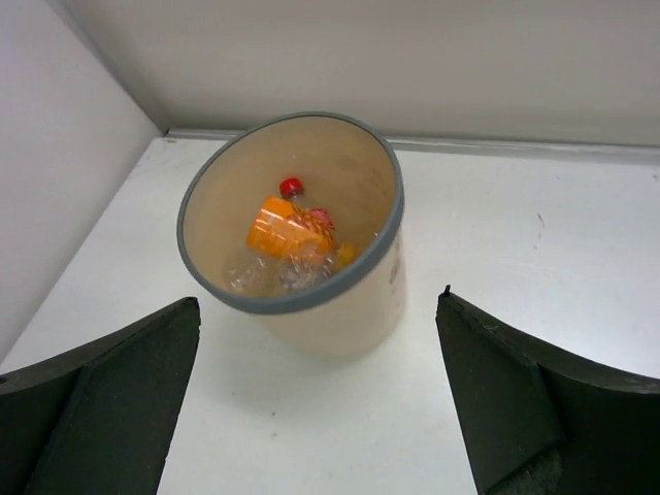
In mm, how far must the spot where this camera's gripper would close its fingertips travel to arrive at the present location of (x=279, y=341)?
474

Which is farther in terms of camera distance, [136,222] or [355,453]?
[136,222]

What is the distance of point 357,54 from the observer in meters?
0.666

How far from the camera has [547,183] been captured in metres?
0.633

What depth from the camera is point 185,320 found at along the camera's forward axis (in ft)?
0.442

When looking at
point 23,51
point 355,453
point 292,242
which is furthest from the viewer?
point 23,51

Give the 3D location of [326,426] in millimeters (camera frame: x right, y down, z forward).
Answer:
(-7, 228, 526)

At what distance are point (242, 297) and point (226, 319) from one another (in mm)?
303

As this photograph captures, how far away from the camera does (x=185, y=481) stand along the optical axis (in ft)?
1.750

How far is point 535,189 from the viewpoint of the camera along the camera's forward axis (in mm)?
632

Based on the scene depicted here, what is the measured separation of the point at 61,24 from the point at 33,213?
36.6 cm

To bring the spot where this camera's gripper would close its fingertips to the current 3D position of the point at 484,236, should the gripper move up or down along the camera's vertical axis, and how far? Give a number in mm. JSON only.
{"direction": "up", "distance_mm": 40}

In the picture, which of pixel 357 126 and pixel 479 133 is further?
pixel 479 133

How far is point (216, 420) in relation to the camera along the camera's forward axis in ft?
1.856

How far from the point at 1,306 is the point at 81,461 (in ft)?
2.737

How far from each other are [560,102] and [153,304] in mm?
739

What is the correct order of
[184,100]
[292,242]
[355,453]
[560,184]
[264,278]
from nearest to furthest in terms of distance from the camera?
[292,242], [264,278], [355,453], [560,184], [184,100]

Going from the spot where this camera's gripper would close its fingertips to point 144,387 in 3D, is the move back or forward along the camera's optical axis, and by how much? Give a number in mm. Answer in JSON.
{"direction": "back", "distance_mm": 43}

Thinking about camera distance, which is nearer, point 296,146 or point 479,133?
point 296,146

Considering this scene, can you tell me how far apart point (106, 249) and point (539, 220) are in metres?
0.778

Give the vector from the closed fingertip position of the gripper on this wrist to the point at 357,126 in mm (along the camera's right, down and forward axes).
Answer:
(33, -153, 291)

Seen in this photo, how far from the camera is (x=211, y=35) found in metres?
0.726

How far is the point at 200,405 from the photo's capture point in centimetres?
58.2

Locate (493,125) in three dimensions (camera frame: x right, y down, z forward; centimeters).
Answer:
(27.9, -21.6, 70.0)

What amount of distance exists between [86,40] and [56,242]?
41.2 cm

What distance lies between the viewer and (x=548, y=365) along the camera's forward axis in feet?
0.264

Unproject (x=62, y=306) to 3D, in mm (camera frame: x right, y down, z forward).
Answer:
(-499, 104, 746)
